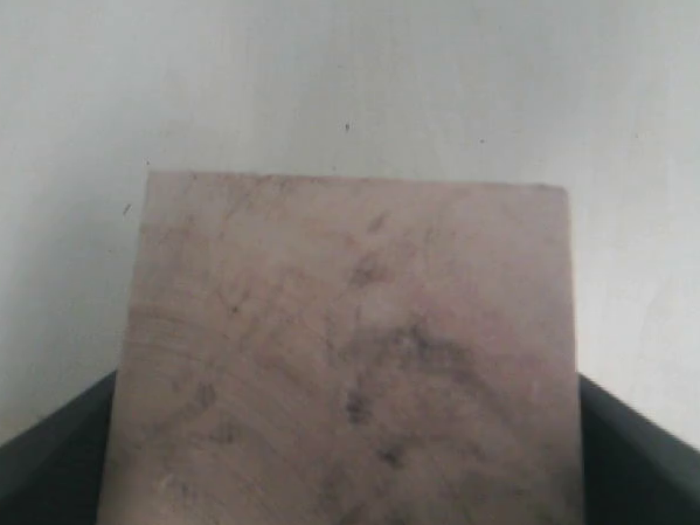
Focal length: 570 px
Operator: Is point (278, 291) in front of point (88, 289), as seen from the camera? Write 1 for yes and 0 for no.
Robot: 1
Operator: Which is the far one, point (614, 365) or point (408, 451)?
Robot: point (614, 365)
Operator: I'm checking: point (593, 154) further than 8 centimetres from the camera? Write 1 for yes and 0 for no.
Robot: 1
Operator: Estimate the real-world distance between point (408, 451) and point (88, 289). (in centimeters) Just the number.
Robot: 12.9
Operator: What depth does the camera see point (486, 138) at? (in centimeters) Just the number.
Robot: 18.7
